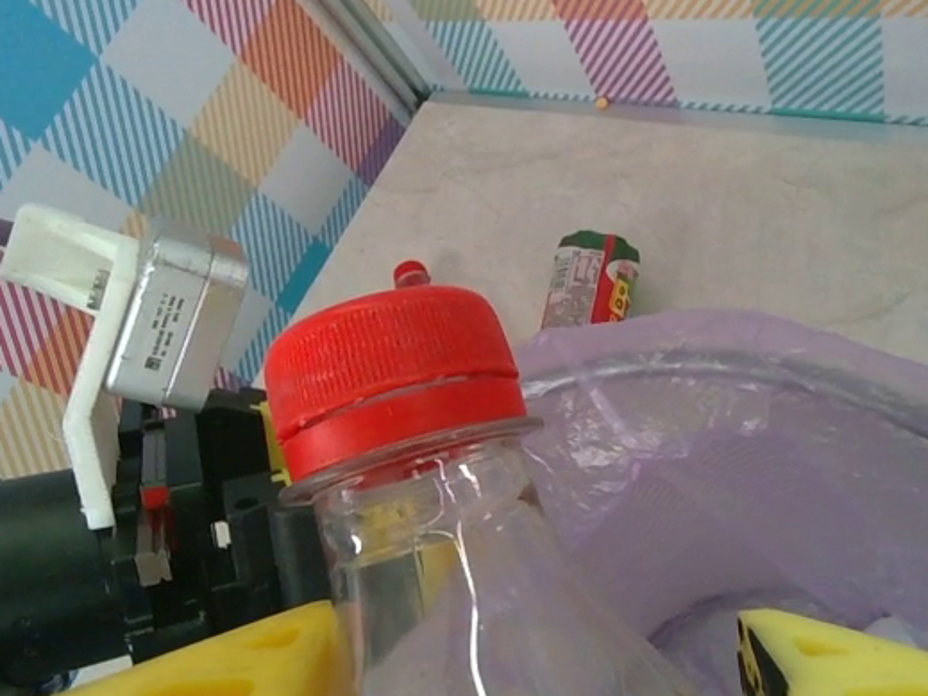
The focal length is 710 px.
The side of the image the red cap at (351, 371) must move toward to reach the red-capped bottle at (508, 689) is the right.
In image terms, the vertical direction the red-capped bottle must move to reach the red cap at (351, 371) is up.
